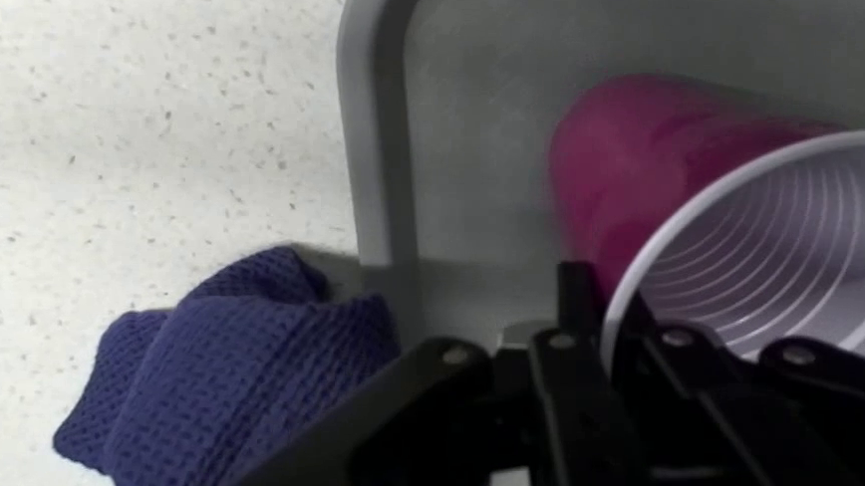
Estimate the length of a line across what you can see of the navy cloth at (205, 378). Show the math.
Real size ~ 10.5 cm
Endpoints: (88, 466), (328, 286)
Size in the image = sqrt((328 - 88)**2 + (466 - 286)**2) = 300 px
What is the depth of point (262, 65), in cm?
24.3
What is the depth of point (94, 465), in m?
0.259
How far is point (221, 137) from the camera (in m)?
0.255
